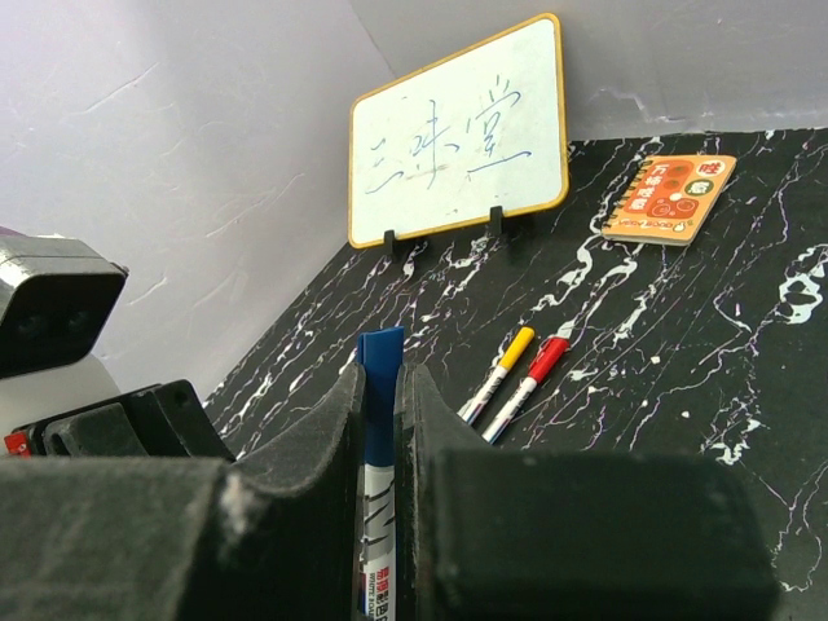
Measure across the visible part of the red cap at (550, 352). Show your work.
True size ≈ 3.9 cm
Opposite edges: (532, 377), (561, 338)
Size in the image = √((561 − 532)² + (377 − 338)²) = 49 px
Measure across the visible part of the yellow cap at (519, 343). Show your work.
True size ≈ 3.9 cm
Opposite edges: (504, 366), (529, 329)
Size in the image = √((529 − 504)² + (366 − 329)²) = 45 px
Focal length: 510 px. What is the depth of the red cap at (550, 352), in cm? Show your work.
Distance from the camera = focal length × true size ÷ size in the image = 510 × 3.9 ÷ 49 = 40.6 cm
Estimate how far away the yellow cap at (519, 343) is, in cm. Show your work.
Distance from the camera = focal length × true size ÷ size in the image = 510 × 3.9 ÷ 45 = 44.2 cm
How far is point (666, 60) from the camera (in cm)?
48.5
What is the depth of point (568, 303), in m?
0.440
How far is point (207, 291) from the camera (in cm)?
68.6
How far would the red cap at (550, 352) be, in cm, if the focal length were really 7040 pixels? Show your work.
Distance from the camera = focal length × true size ÷ size in the image = 7040 × 3.9 ÷ 49 = 560.3 cm
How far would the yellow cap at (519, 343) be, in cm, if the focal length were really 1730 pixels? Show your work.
Distance from the camera = focal length × true size ÷ size in the image = 1730 × 3.9 ÷ 45 = 149.9 cm
